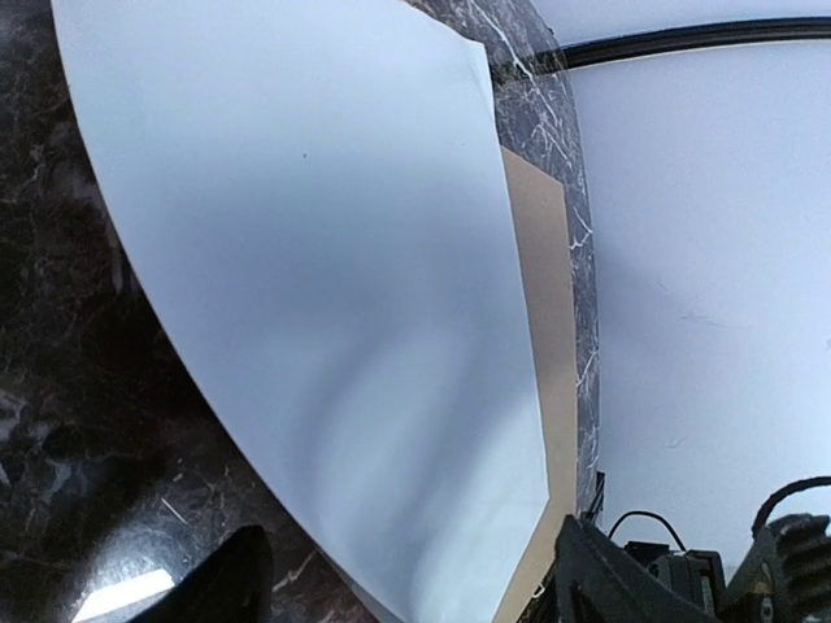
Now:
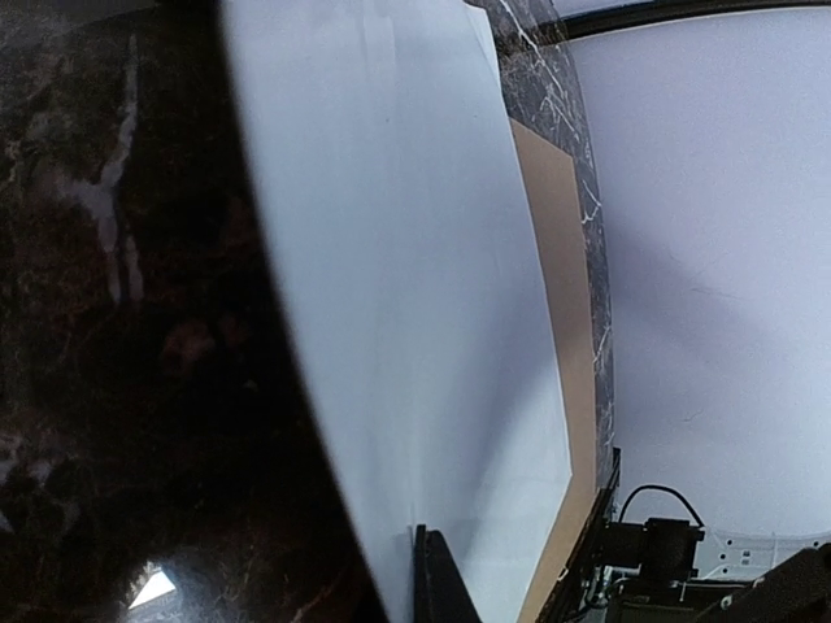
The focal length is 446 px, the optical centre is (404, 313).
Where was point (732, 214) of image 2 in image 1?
[722, 244]
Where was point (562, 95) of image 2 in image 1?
[556, 123]
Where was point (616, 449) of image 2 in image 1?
[599, 473]
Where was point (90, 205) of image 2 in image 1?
[98, 206]
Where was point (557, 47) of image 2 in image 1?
[554, 76]
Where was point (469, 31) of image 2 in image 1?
[464, 63]
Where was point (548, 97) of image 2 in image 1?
[541, 125]
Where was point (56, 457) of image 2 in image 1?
[54, 421]
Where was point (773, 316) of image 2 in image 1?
[760, 345]
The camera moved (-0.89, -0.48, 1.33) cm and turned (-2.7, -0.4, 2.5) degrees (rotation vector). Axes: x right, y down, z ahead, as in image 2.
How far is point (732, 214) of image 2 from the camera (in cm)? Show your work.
Match in image 1: (722, 244)
Lens distortion: too large to triangulate
Estimated depth ≈ 53.4 cm
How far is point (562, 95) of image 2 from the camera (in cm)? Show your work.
Match in image 1: (556, 123)
Lens distortion: too large to triangulate
Estimated depth ≈ 45.5 cm
